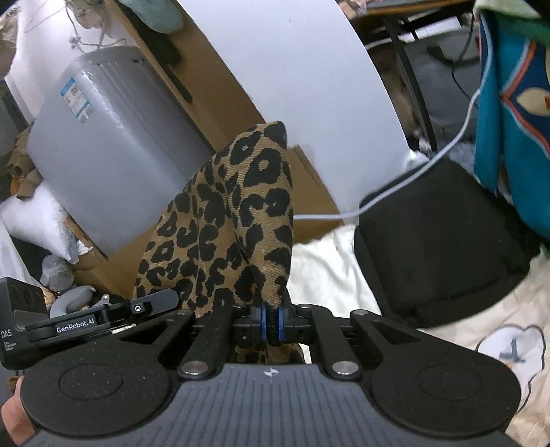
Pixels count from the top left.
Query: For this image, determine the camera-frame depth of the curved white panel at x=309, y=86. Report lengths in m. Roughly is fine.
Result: Approximately 0.40 m.
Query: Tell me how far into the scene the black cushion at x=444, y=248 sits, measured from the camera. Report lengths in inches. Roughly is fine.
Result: Approximately 12 in.
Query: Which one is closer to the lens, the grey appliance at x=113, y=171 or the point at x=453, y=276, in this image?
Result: The point at x=453, y=276.
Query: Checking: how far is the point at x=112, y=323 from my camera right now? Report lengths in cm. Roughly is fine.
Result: Approximately 17 cm.
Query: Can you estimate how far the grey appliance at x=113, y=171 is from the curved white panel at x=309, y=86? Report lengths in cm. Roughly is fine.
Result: Approximately 59 cm.
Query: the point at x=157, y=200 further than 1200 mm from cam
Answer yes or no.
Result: No.
